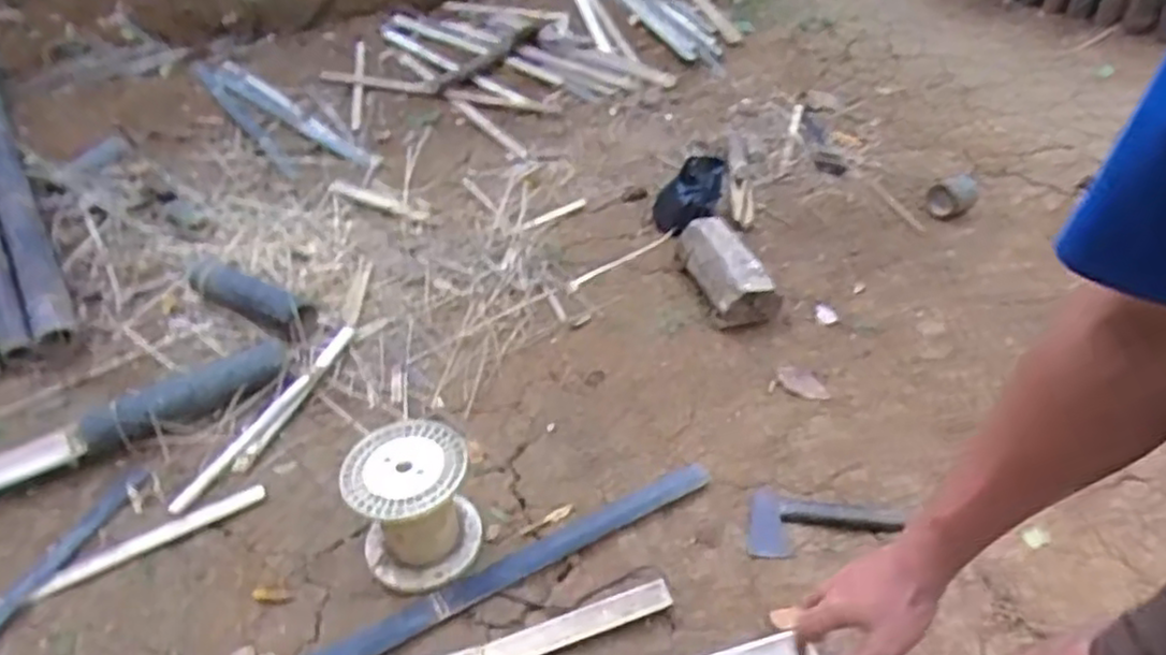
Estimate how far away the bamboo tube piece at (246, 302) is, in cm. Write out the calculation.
Edge pixels: (188, 268), (314, 329)
True span ≈ 31.9 cm
Span in pixels = √((314 − 188)² + (329 − 268)²) = 140 px
Focal length ≈ 770 px
Depth = focal length × true span ÷ span in pixels = 770 × 31.9 ÷ 140 = 175.4 cm
